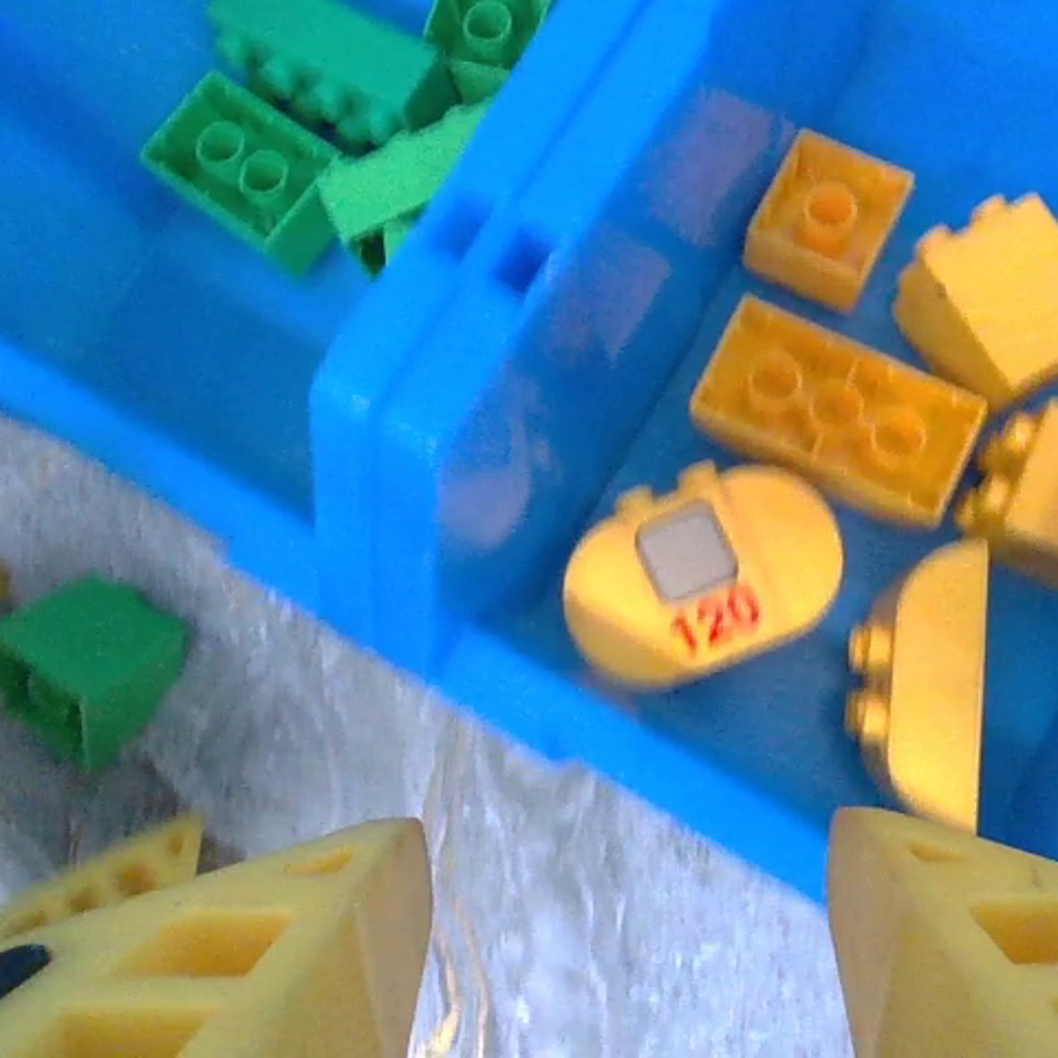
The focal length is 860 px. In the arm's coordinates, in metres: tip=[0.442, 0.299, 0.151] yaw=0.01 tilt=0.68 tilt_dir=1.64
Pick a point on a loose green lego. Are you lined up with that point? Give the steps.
Loose green lego: pixel (89, 664)
Spot straight below the gripper: (649, 805)
Gap right in the picture ≈ -0.134 m
Gap up in the picture ≈ 0.032 m
Picture right, in the arm's axes = (cos(yaw), sin(yaw)) = (cos(0.01), sin(0.01)) = (1.000, 0.010)
Picture up, in the arm's axes = (-sin(yaw), cos(yaw)) = (-0.010, 1.000)
Move = gap right × picture right + gap up × picture up = -0.134 × (1.000, 0.010) + 0.032 × (-0.010, 1.000) = (-0.134, 0.031) m
Goal = tip + move = (0.442, 0.299) + (-0.134, 0.031) = (0.308, 0.330) m
Distance to move = √((-0.134)² + 0.031²) = 0.138 m
Lined up (within 0.02 m)? 0.138 ≥ 0.02, so no
